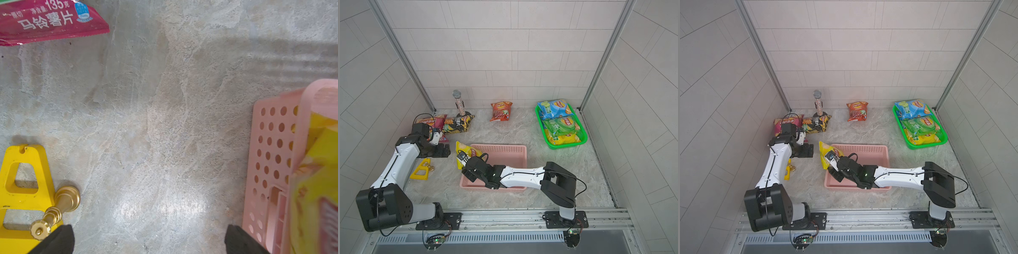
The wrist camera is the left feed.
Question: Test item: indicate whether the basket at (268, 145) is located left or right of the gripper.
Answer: right

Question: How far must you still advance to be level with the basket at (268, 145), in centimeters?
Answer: 10

